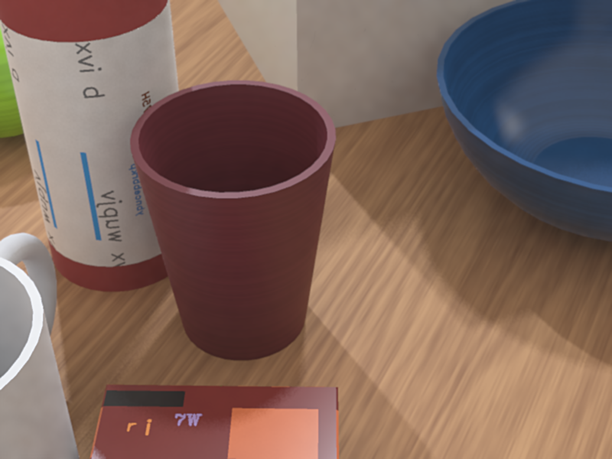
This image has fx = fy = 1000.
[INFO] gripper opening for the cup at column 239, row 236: 6.5cm
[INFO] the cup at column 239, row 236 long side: 10.9cm
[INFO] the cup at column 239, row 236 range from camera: 35.0cm
